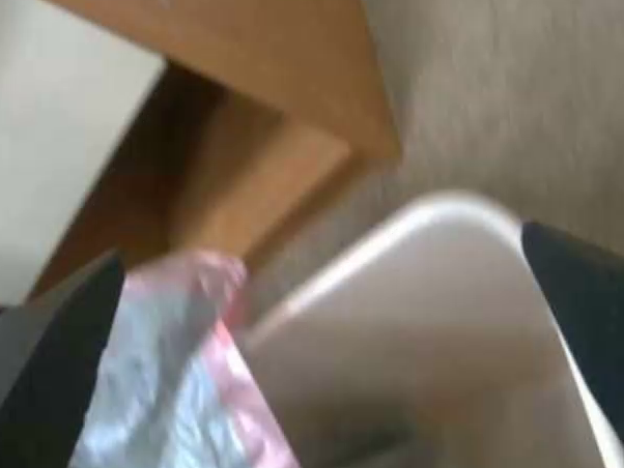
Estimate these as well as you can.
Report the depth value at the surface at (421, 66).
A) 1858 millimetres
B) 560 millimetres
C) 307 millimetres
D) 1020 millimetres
B

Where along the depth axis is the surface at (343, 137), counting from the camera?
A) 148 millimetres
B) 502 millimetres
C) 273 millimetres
B

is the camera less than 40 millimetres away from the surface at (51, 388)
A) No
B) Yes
A

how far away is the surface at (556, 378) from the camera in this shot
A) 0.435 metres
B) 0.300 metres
A

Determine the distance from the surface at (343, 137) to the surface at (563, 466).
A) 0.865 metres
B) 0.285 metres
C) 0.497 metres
B

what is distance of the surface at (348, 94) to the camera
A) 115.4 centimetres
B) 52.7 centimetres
B

